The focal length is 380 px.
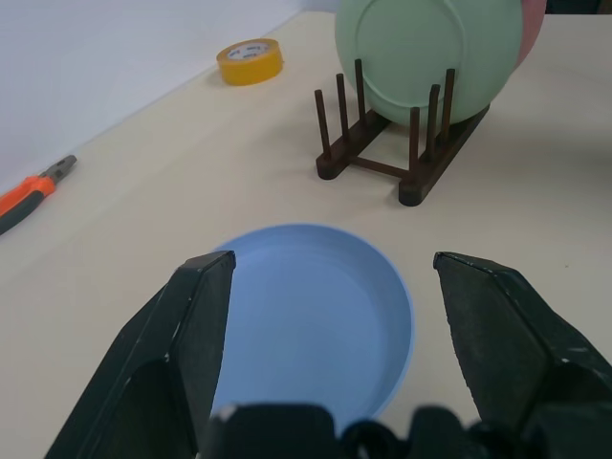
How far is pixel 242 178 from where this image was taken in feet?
1.38

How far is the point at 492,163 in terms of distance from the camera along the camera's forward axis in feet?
1.22

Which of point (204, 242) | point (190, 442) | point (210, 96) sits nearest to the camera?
point (190, 442)

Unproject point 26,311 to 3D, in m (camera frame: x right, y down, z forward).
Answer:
(-0.249, 0.070, 0.334)

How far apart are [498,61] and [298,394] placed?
1.056 ft

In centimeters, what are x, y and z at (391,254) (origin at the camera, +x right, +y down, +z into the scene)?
(7.2, 1.8, 31.2)

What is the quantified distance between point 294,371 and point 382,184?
8.24 inches

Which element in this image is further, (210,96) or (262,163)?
(210,96)

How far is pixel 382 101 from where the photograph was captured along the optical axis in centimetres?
39.9

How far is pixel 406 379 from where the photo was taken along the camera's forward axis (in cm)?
23.8

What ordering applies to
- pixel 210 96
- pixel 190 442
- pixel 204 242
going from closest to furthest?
pixel 190 442, pixel 204 242, pixel 210 96

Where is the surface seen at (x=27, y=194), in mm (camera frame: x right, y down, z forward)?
(-329, -46, 444)

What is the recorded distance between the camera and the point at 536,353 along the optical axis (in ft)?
0.21

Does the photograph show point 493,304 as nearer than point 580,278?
Yes

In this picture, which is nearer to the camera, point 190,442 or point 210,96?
point 190,442

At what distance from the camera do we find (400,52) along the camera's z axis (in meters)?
0.35

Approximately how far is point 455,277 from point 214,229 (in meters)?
0.30

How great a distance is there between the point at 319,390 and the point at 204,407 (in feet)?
0.59

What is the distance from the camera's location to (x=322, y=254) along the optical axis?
1.037ft

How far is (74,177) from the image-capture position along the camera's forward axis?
49.1cm

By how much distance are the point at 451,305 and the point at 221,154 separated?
0.41 meters

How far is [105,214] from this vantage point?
0.42 m

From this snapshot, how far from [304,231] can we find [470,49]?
8.43 inches
